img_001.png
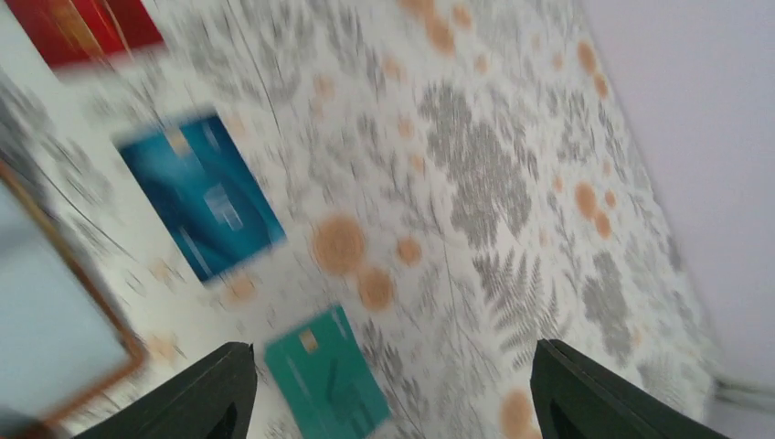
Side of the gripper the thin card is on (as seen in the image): left
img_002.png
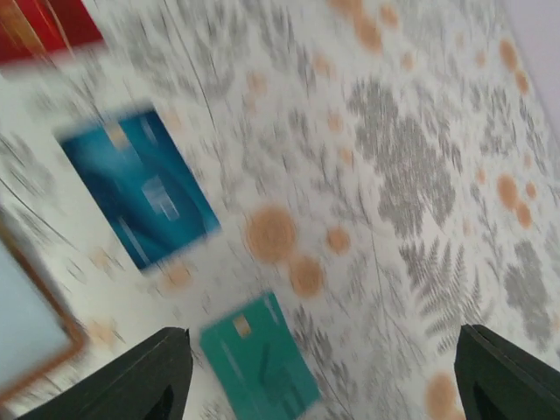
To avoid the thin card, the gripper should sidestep right.
